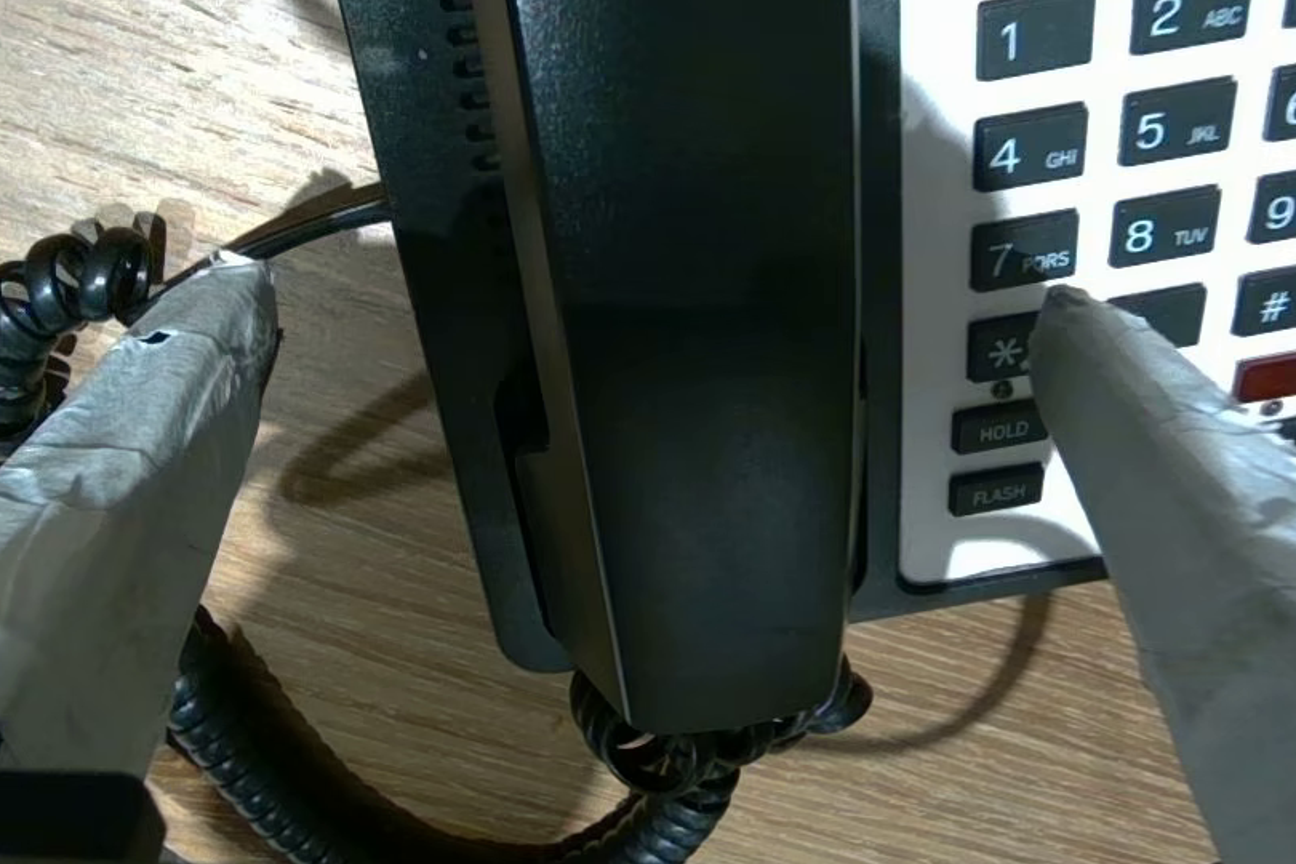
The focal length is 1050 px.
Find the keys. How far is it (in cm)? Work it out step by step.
Position in the image: (1180, 117)
Opposite edges: (1120, 131), (1232, 112)
Size in pixels = sqrt((1232 - 1120)^2 + (131 - 112)^2) = 114 px
Actual size ≈ 1.5 cm
Depth = focal length * actual size / size in pixels = 1050 * 1.5 / 114 = 13.8 cm
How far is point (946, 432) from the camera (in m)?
0.158
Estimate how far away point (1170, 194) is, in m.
0.143
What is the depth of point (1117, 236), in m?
0.145
